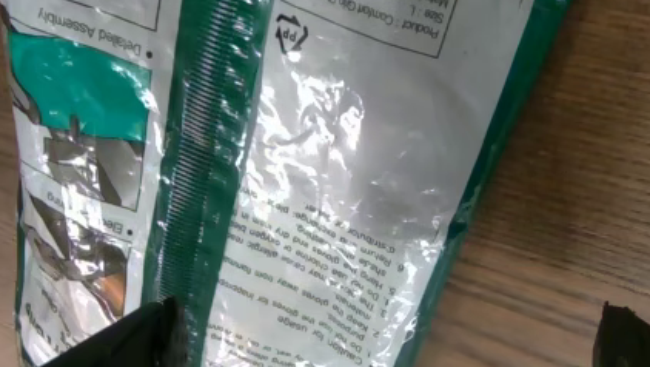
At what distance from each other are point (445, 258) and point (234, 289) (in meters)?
0.06

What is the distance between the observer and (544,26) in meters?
0.08

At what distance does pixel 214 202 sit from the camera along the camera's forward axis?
0.408ft

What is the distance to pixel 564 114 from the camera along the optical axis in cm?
9.5

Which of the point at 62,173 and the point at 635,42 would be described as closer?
the point at 635,42

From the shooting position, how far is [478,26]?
8.4 centimetres

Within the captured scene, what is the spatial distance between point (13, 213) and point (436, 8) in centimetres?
16.8

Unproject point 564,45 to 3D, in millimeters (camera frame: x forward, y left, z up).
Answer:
(90, -46, 26)

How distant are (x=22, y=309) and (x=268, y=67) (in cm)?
14.3

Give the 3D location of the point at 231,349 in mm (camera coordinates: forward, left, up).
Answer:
(143, 25, -45)

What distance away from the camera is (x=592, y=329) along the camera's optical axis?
0.11m

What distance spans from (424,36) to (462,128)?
0.062ft

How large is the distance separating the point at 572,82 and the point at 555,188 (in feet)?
0.07

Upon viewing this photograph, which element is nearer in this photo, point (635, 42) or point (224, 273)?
point (635, 42)

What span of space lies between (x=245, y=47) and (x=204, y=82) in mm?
14

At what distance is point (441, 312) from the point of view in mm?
125

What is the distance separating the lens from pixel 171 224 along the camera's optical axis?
131mm

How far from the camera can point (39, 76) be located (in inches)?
4.92

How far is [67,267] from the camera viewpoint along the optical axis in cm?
15.0

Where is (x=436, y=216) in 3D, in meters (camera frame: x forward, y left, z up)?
(0.103, -0.023, -0.007)

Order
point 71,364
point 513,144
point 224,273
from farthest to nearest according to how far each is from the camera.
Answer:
point 224,273, point 513,144, point 71,364

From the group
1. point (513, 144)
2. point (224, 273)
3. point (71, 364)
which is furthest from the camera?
point (224, 273)

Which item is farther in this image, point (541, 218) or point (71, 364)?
point (541, 218)
